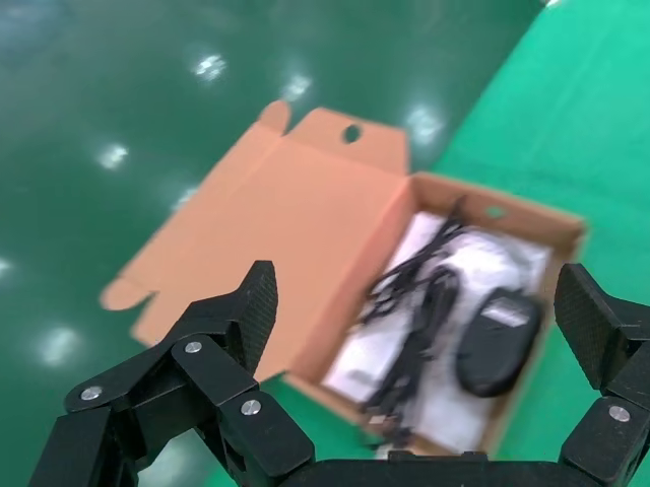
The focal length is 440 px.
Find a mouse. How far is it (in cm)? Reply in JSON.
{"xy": [499, 340], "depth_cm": 34.7}
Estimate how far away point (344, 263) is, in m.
0.402
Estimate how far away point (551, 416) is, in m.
0.342
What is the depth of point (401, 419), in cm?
35.7
